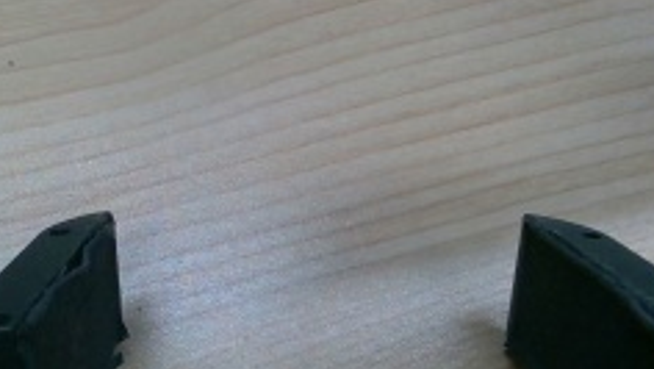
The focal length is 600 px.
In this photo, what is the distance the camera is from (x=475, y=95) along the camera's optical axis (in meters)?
0.139

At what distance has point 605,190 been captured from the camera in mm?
129

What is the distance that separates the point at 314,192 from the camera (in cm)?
12.1

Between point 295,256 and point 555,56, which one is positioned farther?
point 555,56

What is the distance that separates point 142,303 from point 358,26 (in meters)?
0.084

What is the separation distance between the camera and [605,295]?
7.5cm

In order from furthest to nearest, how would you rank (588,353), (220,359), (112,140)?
1. (112,140)
2. (220,359)
3. (588,353)

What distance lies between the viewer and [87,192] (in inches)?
4.57

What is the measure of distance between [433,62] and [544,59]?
0.086 feet

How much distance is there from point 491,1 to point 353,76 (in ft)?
0.144

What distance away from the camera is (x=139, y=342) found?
10.1 cm

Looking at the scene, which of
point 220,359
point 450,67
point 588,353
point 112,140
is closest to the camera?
point 588,353

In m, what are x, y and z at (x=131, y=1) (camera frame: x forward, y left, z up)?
(0.146, 0.048, 0.045)

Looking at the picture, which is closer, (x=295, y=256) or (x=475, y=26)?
(x=295, y=256)

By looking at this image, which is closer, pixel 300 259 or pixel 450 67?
pixel 300 259

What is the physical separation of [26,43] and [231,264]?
0.249 ft

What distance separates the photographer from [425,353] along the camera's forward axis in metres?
0.106

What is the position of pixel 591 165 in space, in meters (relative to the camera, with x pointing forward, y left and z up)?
(0.132, -0.054, 0.004)

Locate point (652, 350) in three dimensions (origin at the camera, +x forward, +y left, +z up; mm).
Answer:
(68, -35, -18)

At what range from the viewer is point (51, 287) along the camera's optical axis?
6.6 centimetres

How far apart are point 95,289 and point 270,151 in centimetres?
5.7

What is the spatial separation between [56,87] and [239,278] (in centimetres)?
6.2

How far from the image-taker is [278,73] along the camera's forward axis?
138mm
